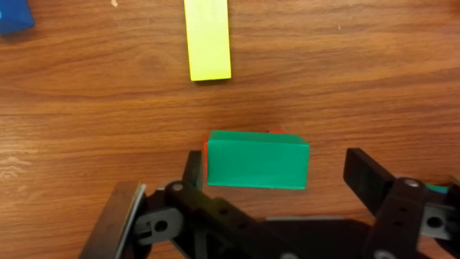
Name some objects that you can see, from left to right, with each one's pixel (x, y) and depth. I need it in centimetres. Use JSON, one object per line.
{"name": "yellow block", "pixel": [207, 28], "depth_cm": 17.9}
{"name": "green block", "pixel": [235, 159], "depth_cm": 15.8}

